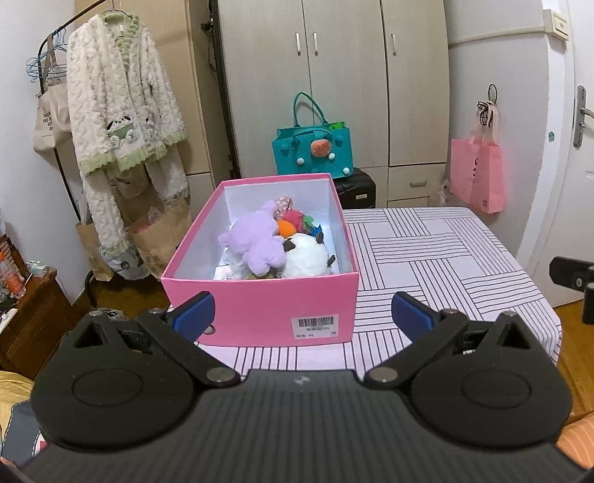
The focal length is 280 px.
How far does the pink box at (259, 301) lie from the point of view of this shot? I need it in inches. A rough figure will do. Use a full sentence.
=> The pink box at (259, 301) is at a depth of 11 inches.
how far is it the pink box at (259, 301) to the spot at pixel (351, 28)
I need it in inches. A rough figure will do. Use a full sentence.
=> A straight line from the pink box at (259, 301) to the spot at pixel (351, 28) would be 47 inches long.
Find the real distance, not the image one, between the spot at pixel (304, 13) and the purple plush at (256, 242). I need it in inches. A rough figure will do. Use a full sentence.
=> The distance separating the spot at pixel (304, 13) and the purple plush at (256, 242) is roughly 42 inches.
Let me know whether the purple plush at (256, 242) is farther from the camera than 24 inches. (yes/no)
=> No.
